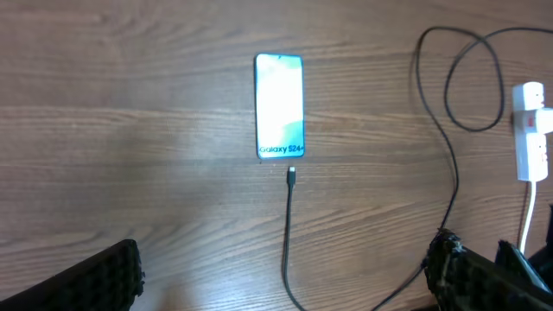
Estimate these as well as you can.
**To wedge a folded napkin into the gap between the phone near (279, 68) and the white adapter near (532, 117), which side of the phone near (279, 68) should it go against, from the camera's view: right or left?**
right

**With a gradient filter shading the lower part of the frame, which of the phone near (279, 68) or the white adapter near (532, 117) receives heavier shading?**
the white adapter

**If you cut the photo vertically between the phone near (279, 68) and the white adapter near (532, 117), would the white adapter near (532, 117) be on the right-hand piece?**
yes

